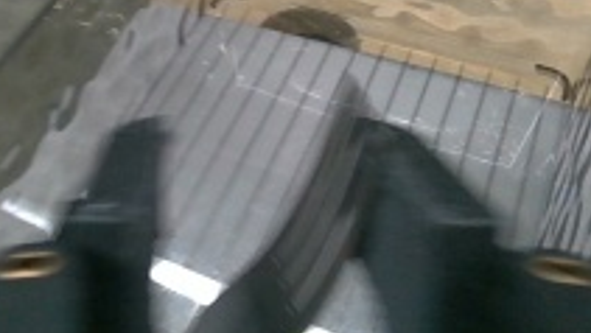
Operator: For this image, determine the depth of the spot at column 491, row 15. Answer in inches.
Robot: 9.1 inches
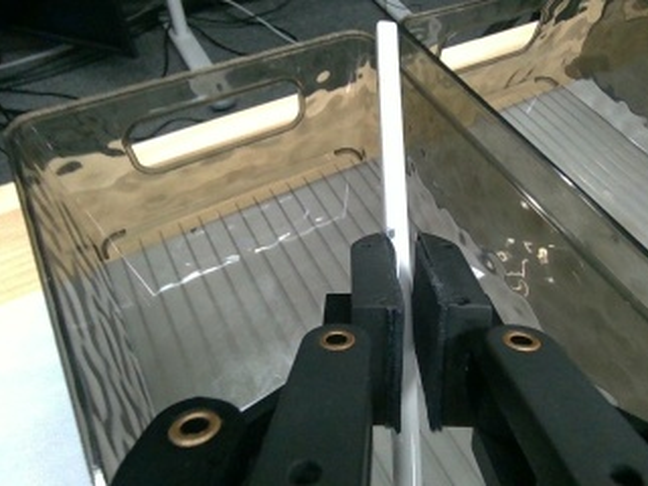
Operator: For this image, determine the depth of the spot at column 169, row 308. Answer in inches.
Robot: 8.3 inches
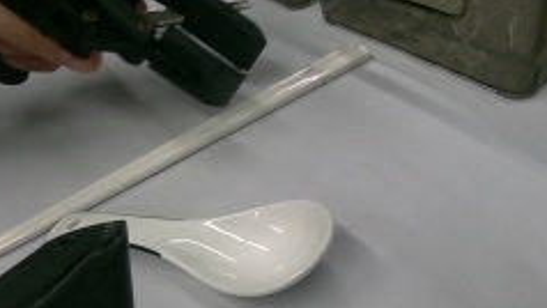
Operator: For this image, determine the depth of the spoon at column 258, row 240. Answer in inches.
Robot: 7.2 inches
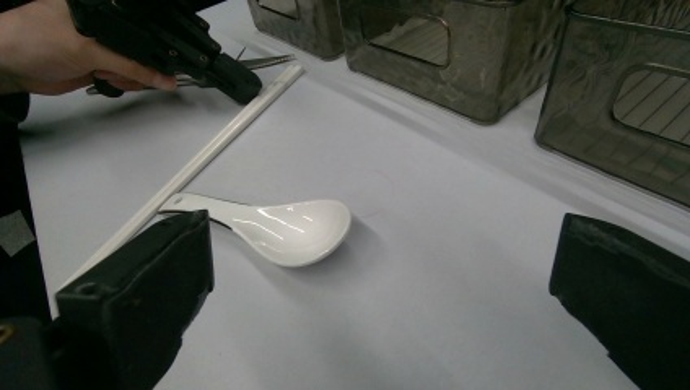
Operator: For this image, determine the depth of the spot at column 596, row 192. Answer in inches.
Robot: 7.0 inches
